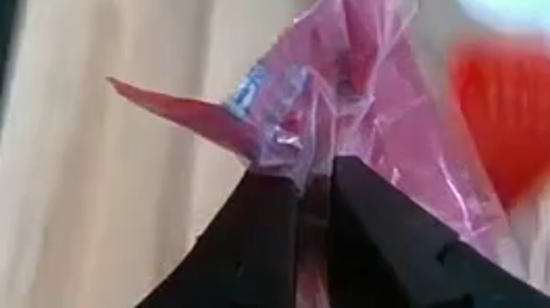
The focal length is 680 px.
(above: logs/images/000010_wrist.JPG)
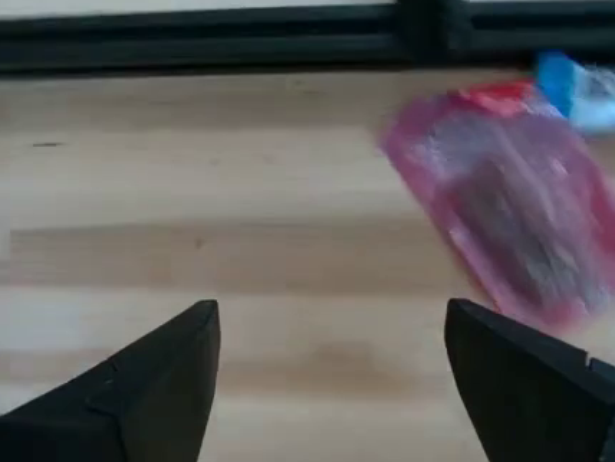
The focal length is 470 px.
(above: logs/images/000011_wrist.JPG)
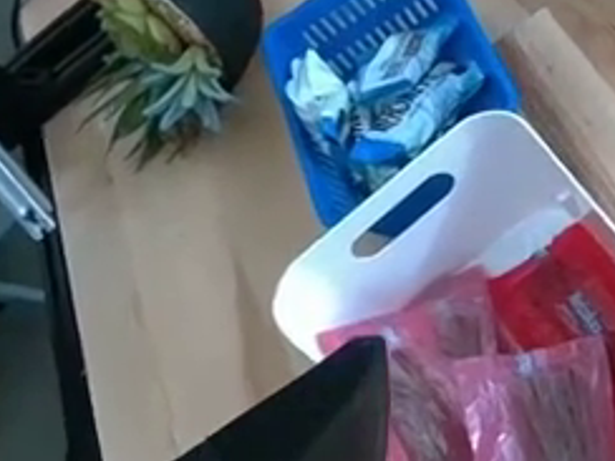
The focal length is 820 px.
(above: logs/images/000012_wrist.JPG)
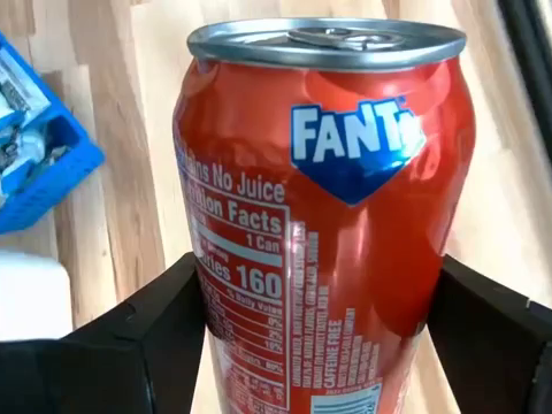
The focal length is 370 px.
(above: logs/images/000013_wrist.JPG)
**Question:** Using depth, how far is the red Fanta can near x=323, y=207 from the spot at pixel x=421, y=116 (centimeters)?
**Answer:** ~2.2 cm.

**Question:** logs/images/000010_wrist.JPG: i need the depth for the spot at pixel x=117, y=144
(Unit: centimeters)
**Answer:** ~31.1 cm.

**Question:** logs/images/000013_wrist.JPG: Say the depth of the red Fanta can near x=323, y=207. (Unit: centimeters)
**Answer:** ~6.4 cm.

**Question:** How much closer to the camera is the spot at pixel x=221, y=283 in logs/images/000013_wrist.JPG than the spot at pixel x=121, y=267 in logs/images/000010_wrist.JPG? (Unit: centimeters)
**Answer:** 22.1 cm.

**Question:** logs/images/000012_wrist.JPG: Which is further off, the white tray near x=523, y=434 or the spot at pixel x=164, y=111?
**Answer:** The spot at pixel x=164, y=111.

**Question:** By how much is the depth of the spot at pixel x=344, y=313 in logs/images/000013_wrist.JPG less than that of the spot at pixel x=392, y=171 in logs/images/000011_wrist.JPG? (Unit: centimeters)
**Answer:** 12.7 cm.

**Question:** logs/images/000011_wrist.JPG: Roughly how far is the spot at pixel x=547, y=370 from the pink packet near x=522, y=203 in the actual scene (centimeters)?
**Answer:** ~13.4 cm.

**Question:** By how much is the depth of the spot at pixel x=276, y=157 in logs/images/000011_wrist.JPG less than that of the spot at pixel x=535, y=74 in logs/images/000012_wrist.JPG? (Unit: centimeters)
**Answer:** 23.3 cm.

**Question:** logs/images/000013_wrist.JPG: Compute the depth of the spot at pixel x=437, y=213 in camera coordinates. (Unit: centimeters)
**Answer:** ~7.1 cm.

